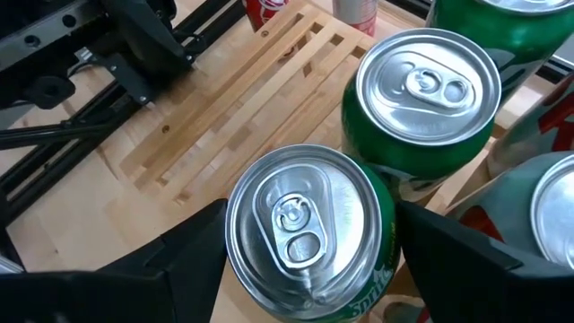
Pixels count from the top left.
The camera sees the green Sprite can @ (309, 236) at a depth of 9 cm.
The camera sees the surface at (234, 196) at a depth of 10 cm.
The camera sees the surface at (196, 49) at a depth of 52 cm.
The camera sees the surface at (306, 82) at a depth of 27 cm.
